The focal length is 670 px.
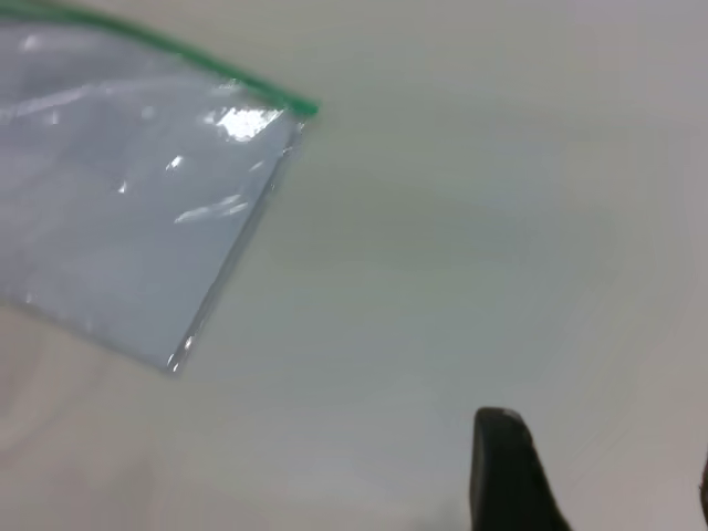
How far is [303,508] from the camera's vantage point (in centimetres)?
39.8

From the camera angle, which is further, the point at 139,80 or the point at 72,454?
the point at 139,80

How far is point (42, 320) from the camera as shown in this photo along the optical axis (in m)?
0.45

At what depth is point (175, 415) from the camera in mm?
420

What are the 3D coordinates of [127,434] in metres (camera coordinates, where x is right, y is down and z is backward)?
(-0.135, 0.100, -0.417)

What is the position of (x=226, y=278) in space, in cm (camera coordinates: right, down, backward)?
(-8.2, 0.5, -45.2)

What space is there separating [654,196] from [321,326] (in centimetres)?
24.4

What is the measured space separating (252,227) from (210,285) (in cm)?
5.0

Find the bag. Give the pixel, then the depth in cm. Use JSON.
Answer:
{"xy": [122, 221], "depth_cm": 47.0}

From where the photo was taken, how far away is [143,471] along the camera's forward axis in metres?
0.41

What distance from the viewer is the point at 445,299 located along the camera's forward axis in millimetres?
441

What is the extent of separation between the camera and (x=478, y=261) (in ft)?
1.48

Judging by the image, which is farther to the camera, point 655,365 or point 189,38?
point 189,38

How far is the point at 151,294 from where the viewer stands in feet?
1.47

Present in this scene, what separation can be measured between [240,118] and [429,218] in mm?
159

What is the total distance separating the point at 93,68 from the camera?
1.700 feet

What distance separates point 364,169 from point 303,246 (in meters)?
0.07
